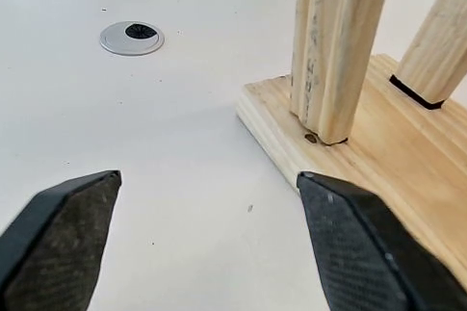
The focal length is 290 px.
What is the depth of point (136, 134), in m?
0.19
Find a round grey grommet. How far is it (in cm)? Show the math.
Location: (125, 38)
Opposite edges: (100, 38), (164, 38)
Span in pixels = 164 - 100 = 64 px
Actual span ≈ 5.5 cm
Distance from the camera = focal length · actual span / span in pixels = 290 · 5.5 / 64 = 24.9 cm
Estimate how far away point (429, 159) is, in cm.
17.4
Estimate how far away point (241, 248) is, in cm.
14.6
